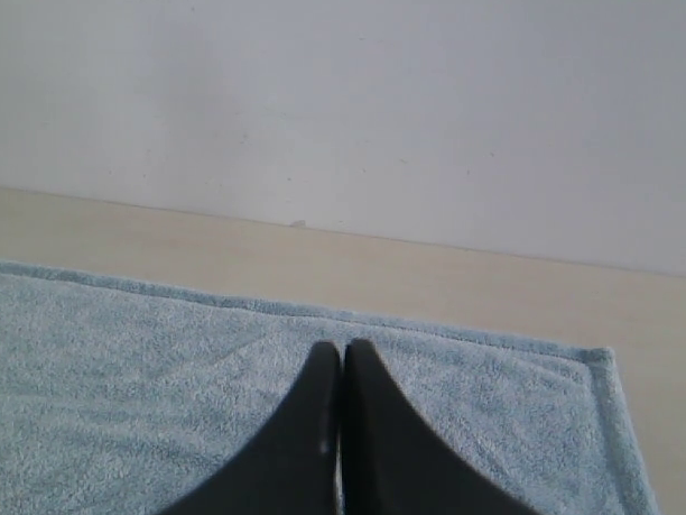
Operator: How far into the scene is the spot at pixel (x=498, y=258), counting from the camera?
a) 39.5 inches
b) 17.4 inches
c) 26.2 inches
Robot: c)
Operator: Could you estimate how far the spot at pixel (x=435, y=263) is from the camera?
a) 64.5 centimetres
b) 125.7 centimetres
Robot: a)
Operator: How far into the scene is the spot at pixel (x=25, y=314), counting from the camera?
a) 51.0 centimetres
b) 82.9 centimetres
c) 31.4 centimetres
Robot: a)
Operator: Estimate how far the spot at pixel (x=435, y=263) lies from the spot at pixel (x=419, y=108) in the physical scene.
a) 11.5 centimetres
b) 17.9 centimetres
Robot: b)
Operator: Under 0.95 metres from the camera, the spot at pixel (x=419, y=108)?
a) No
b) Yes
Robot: b)
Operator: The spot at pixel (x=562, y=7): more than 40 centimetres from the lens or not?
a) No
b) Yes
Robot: b)
